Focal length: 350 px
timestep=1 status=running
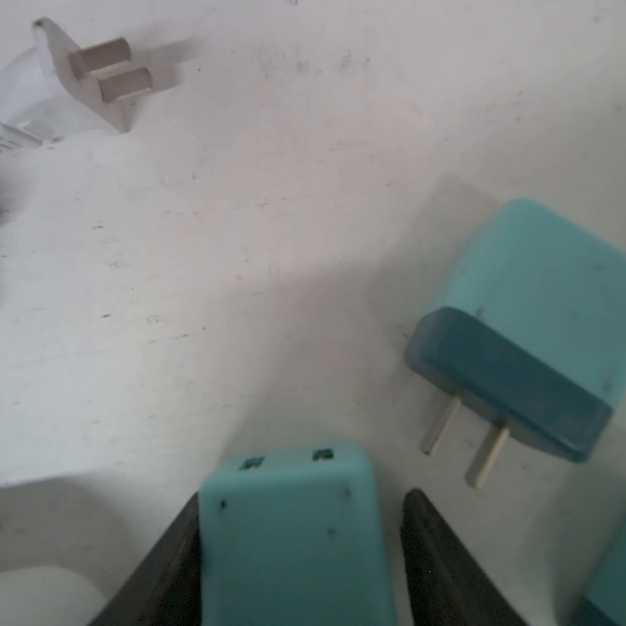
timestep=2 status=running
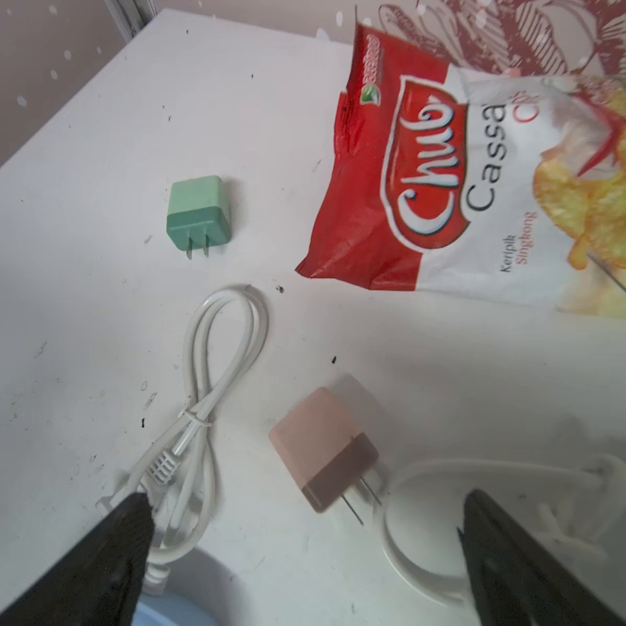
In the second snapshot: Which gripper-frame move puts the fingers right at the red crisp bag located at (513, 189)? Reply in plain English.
Roughly 125 mm to the right, 52 mm up and 153 mm forward.
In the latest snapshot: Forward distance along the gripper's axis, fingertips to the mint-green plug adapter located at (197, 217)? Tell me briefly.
The mint-green plug adapter located at (197, 217): 192 mm.
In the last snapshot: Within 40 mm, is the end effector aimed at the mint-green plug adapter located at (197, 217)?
no
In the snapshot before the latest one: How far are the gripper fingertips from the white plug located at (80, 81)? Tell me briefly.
approx 124 mm
